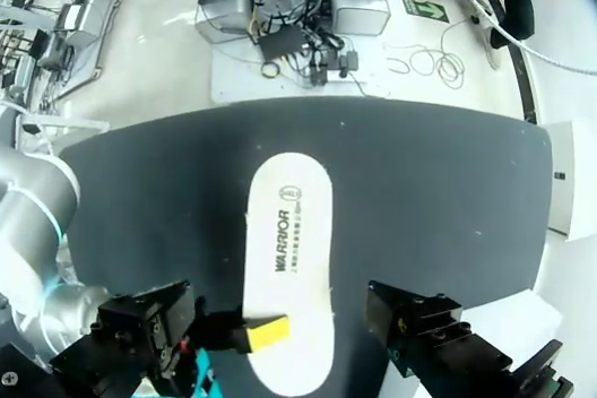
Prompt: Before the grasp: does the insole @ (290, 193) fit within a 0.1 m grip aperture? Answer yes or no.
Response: Yes

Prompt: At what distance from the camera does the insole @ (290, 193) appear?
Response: About 18.6 cm

